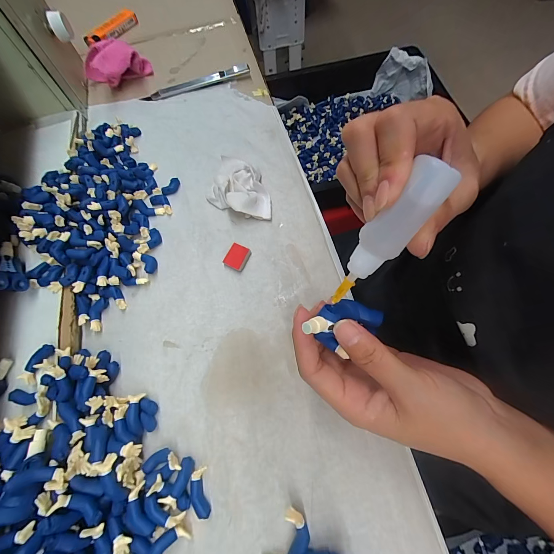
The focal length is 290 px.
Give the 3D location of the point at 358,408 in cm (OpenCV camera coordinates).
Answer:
(4.6, 7.5, 16.6)

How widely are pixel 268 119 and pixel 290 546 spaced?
37.7 cm

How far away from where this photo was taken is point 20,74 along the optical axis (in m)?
0.289

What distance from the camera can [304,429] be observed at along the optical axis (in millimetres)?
208

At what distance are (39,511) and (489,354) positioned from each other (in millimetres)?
304

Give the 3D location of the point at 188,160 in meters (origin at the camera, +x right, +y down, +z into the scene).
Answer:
(-0.096, -0.126, 0.315)

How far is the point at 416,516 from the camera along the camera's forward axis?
7.34 inches

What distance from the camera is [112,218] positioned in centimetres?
27.0

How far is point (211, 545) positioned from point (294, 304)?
0.170 metres

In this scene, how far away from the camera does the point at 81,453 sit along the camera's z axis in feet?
0.623

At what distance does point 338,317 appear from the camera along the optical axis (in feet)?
0.566

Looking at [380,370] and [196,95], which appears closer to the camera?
[380,370]

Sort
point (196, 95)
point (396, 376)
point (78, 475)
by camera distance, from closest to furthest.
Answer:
point (396, 376)
point (78, 475)
point (196, 95)

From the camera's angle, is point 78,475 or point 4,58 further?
point 4,58

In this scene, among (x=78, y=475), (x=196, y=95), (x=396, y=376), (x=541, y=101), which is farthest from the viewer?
(x=196, y=95)

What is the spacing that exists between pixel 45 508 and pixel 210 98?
0.399 metres

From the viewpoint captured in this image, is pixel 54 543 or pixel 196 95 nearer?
pixel 54 543

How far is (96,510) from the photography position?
0.582ft

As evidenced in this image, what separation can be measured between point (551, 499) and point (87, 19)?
1.016 m

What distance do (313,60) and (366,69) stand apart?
5.100ft

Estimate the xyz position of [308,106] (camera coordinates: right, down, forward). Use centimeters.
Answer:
(7.0, -38.3, 65.6)

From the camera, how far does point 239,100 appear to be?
1.132ft

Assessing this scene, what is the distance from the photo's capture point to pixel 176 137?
32.9cm
